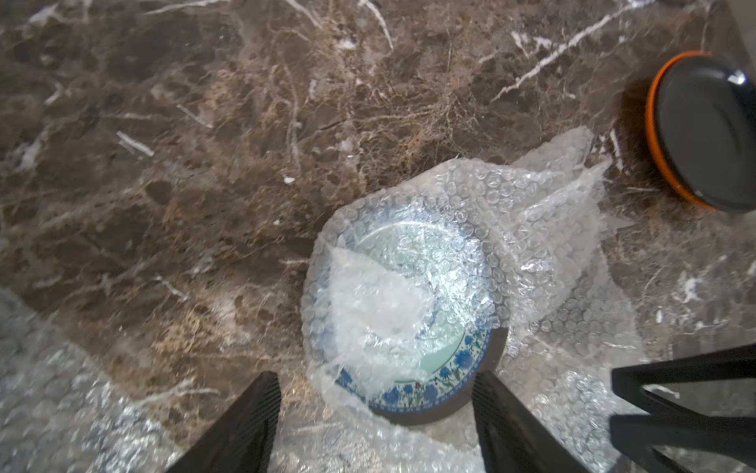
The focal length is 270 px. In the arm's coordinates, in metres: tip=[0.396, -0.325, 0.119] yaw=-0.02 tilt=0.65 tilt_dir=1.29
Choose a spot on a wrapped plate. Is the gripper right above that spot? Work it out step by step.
Wrapped plate: at (413, 395)
Where the gripper would land: (348, 332)
Error right in the picture ≈ 0.047 m
Error up in the picture ≈ -0.043 m
Picture right, in the arm's axes = (cos(yaw), sin(yaw)) = (cos(-0.02), sin(-0.02)) = (1.000, -0.020)
Picture up, in the arm's axes = (-sin(yaw), cos(yaw)) = (0.020, 1.000)
Move = error right × picture right + error up × picture up = 0.047 × (1.000, -0.020) + (-0.043) × (0.020, 1.000) = (0.046, -0.044) m
New position = tip + move = (0.396, -0.325) + (0.046, -0.044) = (0.442, -0.369) m
Length of the move = √(0.046² + (-0.044)²) = 0.064 m
Lined up (within 0.02 m)? 0.064 ≥ 0.02, so no
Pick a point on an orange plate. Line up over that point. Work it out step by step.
Orange plate: at (649, 122)
Where the gripper would land: (348, 332)
Error right in the picture ≈ 0.278 m
Error up in the picture ≈ 0.170 m
Picture right, in the arm's axes = (cos(yaw), sin(yaw)) = (cos(-0.02), sin(-0.02)) = (1.000, -0.020)
Picture up, in the arm's axes = (-sin(yaw), cos(yaw)) = (0.020, 1.000)
Move = error right × picture right + error up × picture up = 0.278 × (1.000, -0.020) + 0.170 × (0.020, 1.000) = (0.281, 0.164) m
New position = tip + move = (0.396, -0.325) + (0.281, 0.164) = (0.677, -0.161) m
Length of the move = √(0.281² + 0.164²) = 0.325 m
Lined up before moving (within 0.02 m)? 0.325 ≥ 0.02, so no
